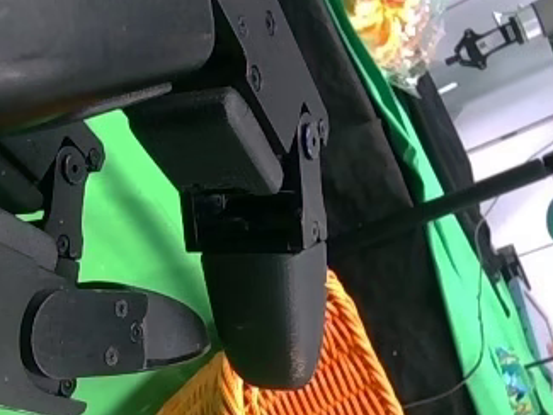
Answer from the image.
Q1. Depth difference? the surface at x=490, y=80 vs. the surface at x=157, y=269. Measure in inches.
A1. 40.0 inches.

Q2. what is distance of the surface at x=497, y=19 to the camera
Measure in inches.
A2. Its depth is about 49.0 inches.

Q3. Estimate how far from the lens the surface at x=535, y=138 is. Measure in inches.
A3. Close to 63.6 inches.

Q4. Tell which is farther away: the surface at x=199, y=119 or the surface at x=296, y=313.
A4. The surface at x=296, y=313.

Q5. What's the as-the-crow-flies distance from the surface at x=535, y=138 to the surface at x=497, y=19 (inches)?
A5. Approximately 18.1 inches.

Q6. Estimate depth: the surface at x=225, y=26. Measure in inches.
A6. About 4.5 inches from the camera.

